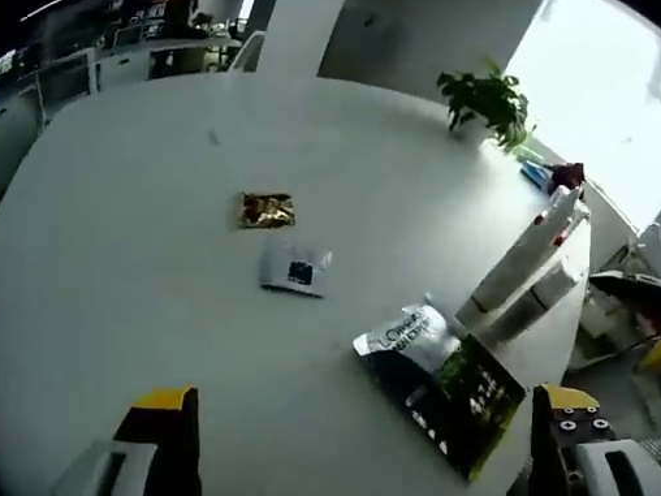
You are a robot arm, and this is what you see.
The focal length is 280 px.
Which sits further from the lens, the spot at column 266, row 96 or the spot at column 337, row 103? the spot at column 337, row 103
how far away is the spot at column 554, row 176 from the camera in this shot around 843 mm
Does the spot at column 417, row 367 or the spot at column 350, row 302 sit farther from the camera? the spot at column 350, row 302
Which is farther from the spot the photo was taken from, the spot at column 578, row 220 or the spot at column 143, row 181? the spot at column 143, row 181
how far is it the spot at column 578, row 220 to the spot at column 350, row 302 around 243 mm
